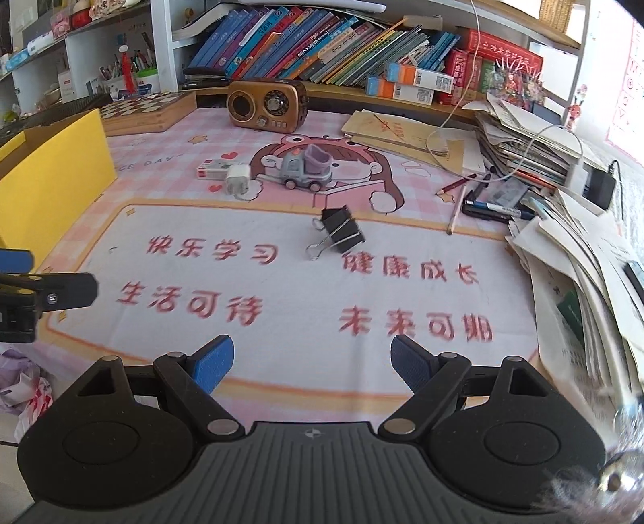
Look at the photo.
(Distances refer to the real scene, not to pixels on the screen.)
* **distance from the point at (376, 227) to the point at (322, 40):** 0.501 meters
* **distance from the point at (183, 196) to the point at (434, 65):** 0.589 meters
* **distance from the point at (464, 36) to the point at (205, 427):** 0.793 meters
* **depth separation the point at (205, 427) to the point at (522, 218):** 0.272 meters
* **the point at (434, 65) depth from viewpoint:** 0.514 meters
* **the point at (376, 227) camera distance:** 0.309 meters
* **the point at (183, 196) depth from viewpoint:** 0.336 meters
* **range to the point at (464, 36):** 0.466 meters
